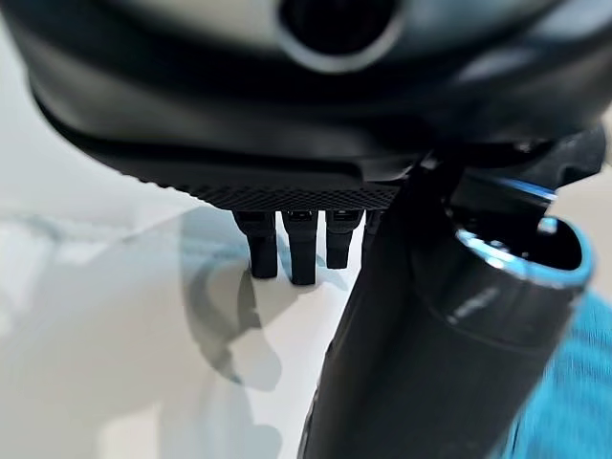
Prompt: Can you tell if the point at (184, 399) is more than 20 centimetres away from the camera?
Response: no

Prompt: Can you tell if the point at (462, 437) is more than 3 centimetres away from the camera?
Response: yes

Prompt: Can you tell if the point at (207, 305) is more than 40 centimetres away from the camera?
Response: no

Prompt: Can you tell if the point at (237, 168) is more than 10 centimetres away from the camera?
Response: no

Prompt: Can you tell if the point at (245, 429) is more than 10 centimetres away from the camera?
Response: yes

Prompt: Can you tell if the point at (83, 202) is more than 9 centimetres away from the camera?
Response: yes

